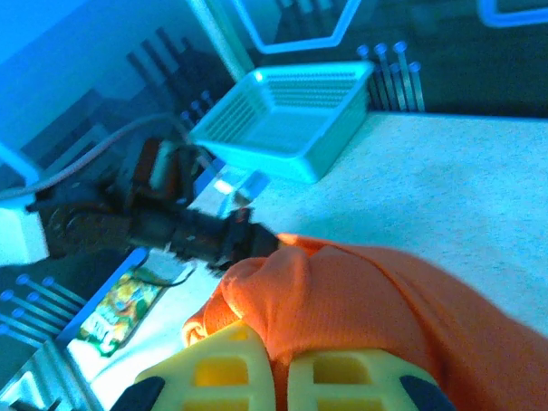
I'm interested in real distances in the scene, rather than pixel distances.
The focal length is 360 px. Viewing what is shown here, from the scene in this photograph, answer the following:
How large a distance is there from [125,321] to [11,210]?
37.9cm

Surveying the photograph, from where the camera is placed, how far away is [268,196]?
69.7 cm

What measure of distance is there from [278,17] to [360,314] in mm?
748

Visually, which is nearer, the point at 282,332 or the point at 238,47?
the point at 282,332

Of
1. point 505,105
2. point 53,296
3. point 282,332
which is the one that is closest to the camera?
point 282,332

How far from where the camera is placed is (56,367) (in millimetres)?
654

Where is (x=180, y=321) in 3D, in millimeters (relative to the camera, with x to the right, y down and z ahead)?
(-155, 194, 588)

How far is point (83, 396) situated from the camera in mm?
576

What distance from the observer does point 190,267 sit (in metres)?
0.664

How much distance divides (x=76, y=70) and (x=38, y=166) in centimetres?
19.0

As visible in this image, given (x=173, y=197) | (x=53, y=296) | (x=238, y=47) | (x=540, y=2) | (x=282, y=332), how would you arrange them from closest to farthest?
(x=282, y=332), (x=173, y=197), (x=540, y=2), (x=53, y=296), (x=238, y=47)

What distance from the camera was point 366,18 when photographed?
1.958 ft

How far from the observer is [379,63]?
0.648 m

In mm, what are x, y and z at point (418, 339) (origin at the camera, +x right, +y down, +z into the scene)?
(34, 31, 82)

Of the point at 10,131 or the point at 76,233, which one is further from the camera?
the point at 10,131

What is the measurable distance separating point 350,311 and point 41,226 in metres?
0.324

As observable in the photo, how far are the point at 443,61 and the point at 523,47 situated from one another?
0.370 ft

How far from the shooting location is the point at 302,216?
2.037 ft

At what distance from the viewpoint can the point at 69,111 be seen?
2.161 ft

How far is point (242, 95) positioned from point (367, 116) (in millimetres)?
309

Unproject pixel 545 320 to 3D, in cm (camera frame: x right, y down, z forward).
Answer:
(28.2, 11.9, 36.3)

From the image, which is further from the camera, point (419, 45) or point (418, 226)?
point (419, 45)

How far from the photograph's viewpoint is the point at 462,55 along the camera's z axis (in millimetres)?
544
